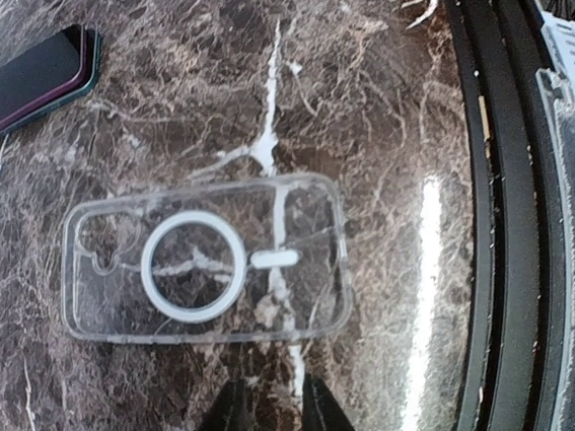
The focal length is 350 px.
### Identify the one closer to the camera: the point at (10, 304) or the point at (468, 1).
point at (10, 304)

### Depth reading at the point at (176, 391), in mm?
150

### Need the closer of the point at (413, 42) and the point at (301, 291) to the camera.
point at (301, 291)

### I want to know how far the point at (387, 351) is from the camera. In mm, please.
146

